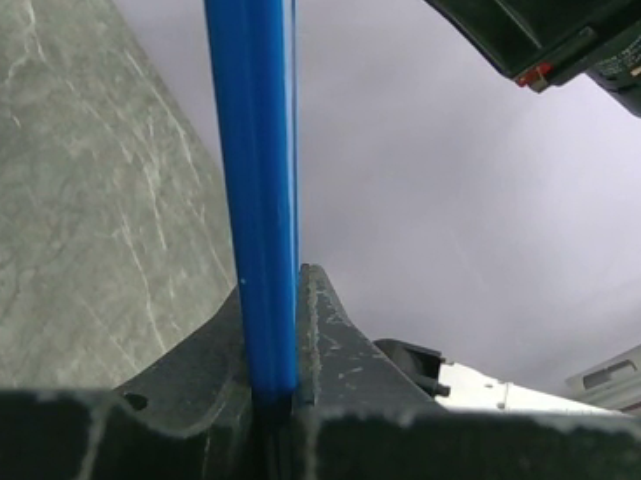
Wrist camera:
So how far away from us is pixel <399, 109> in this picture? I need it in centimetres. 72.8 centimetres.
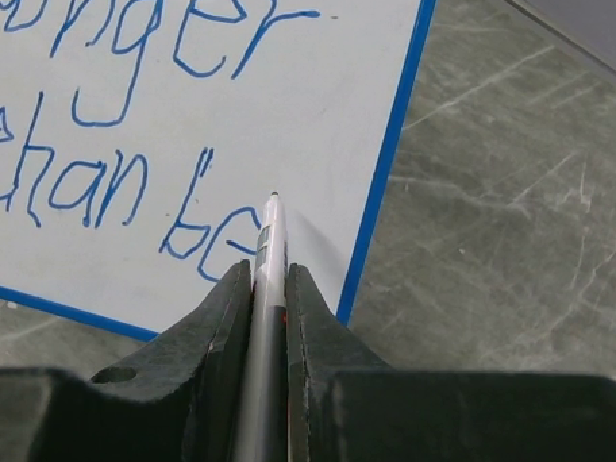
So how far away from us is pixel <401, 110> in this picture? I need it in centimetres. 21.9 centimetres.
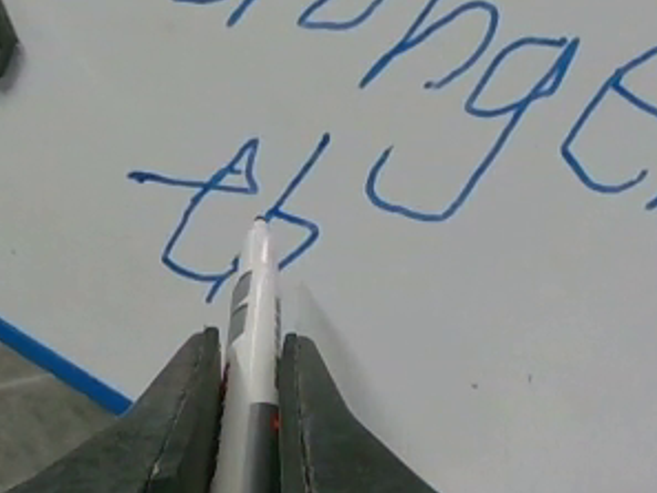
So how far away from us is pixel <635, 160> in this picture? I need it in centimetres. 22.9 centimetres.
